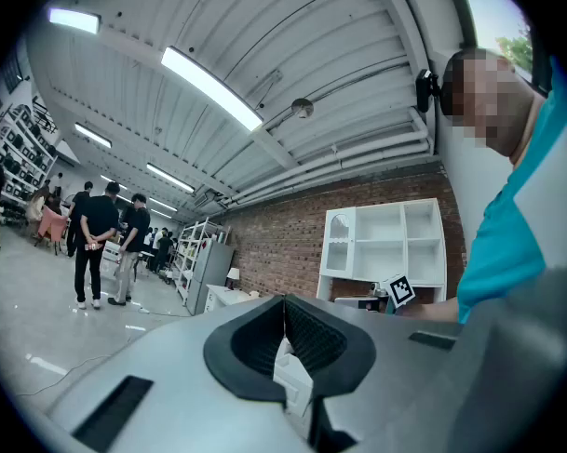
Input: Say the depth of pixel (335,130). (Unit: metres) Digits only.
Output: 1.51
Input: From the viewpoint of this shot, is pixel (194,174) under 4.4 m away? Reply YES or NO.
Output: YES.
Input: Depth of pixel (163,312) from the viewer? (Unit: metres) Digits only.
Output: 1.74
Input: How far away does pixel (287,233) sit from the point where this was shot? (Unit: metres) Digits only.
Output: 2.12
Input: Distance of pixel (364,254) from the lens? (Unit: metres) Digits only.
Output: 1.25
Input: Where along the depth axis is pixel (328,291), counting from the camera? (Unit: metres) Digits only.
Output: 1.33
